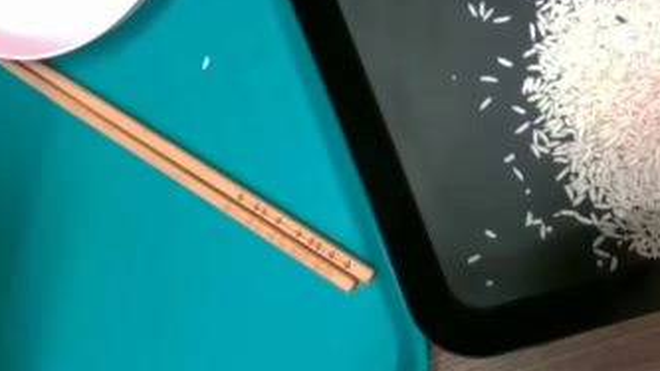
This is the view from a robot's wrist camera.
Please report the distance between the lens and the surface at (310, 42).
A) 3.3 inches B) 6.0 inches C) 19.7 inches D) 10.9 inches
D) 10.9 inches
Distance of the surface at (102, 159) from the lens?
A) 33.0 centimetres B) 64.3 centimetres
A) 33.0 centimetres
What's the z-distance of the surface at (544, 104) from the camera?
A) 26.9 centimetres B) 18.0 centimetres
A) 26.9 centimetres
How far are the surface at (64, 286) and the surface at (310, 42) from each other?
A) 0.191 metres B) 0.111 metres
A) 0.191 metres
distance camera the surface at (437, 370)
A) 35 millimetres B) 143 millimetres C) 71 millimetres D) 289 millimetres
D) 289 millimetres
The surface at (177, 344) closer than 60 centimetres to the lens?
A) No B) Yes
B) Yes
